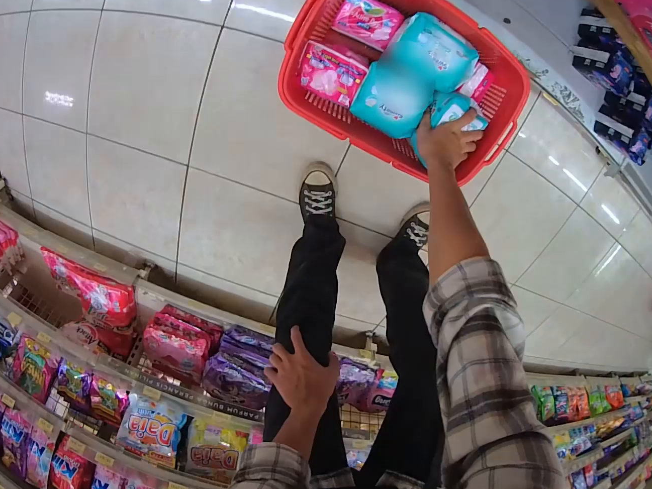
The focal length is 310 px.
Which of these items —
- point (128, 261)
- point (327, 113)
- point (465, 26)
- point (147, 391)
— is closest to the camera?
point (465, 26)

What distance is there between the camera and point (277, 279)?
97.6 centimetres

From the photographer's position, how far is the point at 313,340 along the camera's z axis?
537 mm

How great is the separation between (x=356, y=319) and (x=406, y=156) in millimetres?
692

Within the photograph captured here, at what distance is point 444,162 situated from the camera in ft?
1.392

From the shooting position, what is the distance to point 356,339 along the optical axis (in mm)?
1133

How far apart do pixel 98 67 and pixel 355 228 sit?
33.96 inches

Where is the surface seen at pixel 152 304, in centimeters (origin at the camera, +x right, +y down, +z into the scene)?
(-55.6, 19.7, 87.2)

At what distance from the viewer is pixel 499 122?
18.23 inches

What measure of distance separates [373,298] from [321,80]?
29.24 inches

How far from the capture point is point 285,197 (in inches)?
32.11

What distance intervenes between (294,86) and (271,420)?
21.97 inches

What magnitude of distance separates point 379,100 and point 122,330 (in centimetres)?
105.7

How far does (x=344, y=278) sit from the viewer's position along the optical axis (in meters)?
0.985

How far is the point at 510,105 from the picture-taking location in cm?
44.4

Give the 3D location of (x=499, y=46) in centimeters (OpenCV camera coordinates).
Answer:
(28.2, -31.7, 36.5)

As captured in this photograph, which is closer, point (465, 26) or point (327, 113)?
point (465, 26)

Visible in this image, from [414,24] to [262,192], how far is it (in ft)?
1.875

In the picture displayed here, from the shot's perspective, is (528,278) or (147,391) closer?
(147,391)

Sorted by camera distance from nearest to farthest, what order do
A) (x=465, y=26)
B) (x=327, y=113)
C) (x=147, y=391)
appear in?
(x=465, y=26)
(x=327, y=113)
(x=147, y=391)

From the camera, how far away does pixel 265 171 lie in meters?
0.782

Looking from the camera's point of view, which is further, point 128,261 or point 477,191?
point 128,261

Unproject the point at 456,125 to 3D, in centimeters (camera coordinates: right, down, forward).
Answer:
(22.3, -20.1, 46.5)
